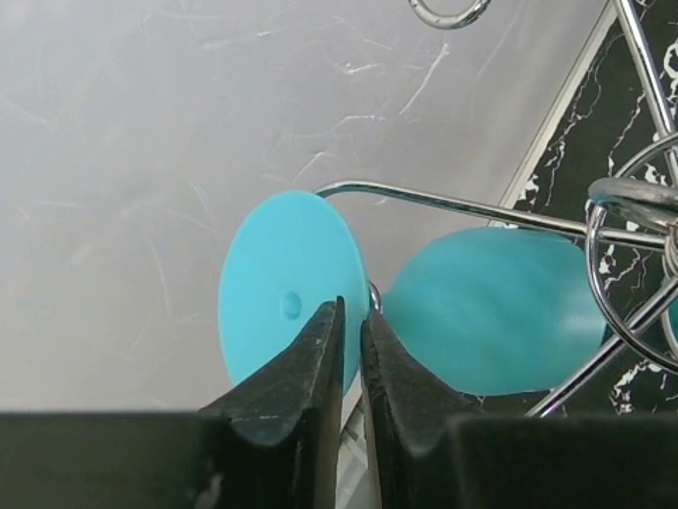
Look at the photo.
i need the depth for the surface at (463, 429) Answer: Roughly 3.3 centimetres.
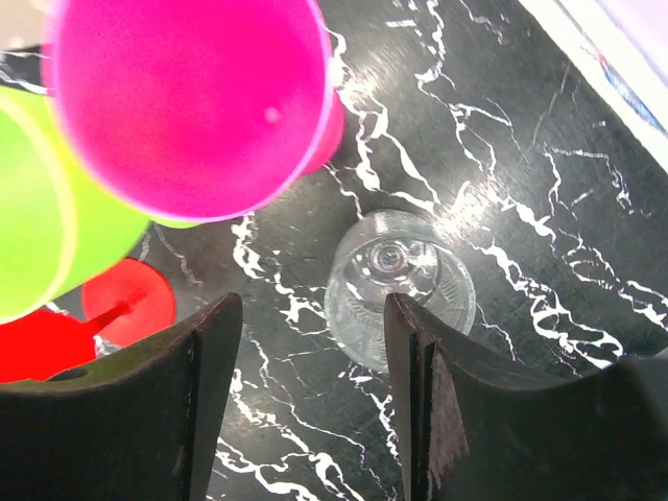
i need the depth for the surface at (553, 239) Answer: Roughly 28.3 centimetres.
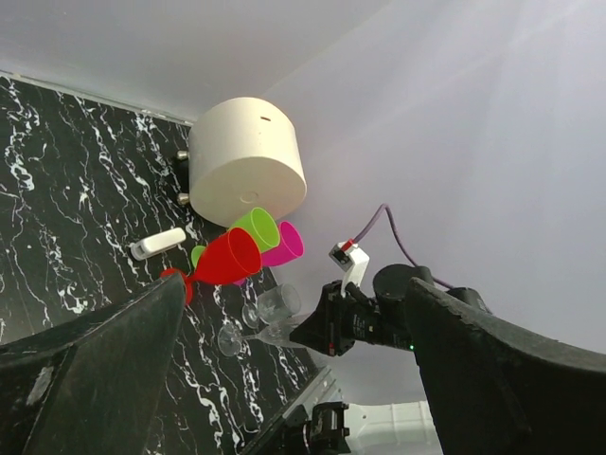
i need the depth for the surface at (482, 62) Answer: Roughly 77.1 centimetres.
